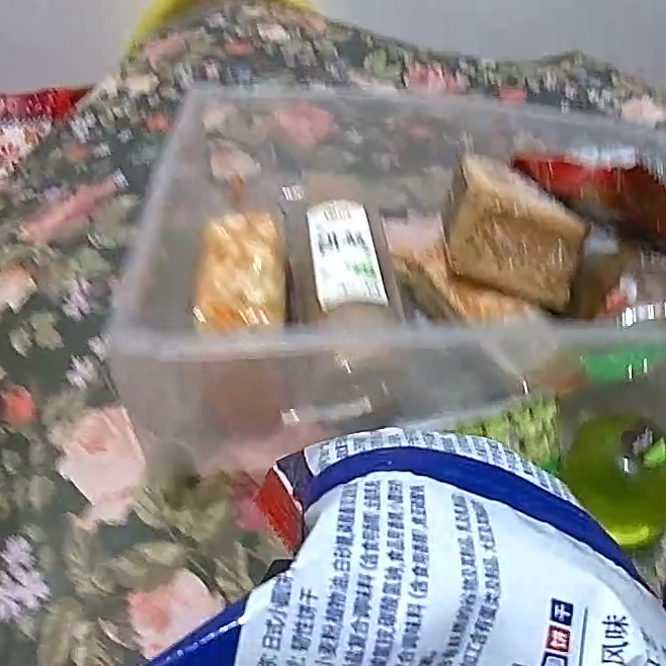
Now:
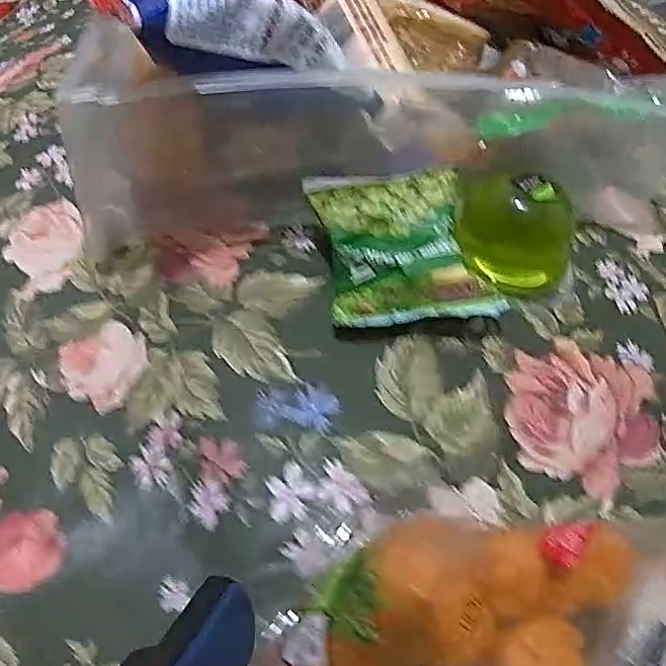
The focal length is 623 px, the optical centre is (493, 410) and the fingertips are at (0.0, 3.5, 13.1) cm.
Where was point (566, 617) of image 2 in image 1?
out of view
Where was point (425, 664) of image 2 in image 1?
out of view
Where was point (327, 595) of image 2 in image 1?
out of view
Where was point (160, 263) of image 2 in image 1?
[235, 505]
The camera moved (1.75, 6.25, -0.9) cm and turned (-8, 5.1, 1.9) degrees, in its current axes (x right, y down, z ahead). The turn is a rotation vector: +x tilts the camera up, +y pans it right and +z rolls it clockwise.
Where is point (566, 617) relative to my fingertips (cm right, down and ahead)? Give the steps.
In image 1: out of view, so can't triangulate
Estimated depth ~ 12.5 cm
Right of the camera ~ 1.5 cm
Down from the camera ~ 4.4 cm
Offset = (right, down, depth) - fingertips = (1.5, 4.4, 12.5) - (0.0, 3.5, 13.1) = (1.5, 0.9, -0.6) cm
If I closed now, would that point be between the fingertips? yes
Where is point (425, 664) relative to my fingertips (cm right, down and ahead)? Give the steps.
In image 1: out of view, so can't triangulate
Estimated depth ~ 12.1 cm
Right of the camera ~ -1.4 cm
Down from the camera ~ 5.3 cm
Offset = (right, down, depth) - fingertips = (-1.4, 5.3, 12.1) - (0.0, 3.5, 13.1) = (-1.4, 1.8, -1.0) cm
If I closed now, would that point be between the fingertips? maybe
